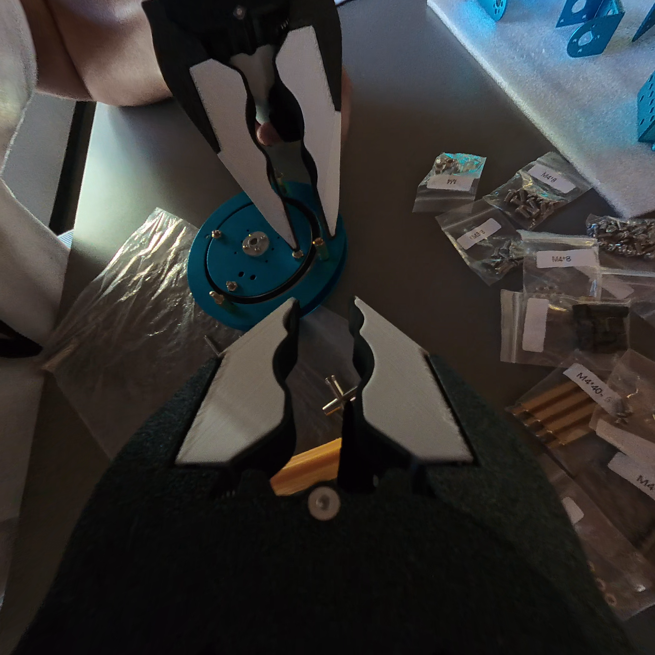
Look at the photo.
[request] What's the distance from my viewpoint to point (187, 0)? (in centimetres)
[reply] Looks like 13.2 centimetres.
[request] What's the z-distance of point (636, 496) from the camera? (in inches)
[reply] About 4.9 inches.
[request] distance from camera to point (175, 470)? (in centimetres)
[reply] It's about 6.1 centimetres away.
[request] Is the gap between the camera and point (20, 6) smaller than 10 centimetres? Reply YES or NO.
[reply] NO
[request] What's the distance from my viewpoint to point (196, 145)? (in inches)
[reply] About 11.8 inches.
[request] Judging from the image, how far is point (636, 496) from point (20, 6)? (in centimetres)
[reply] It comes to 56.3 centimetres.
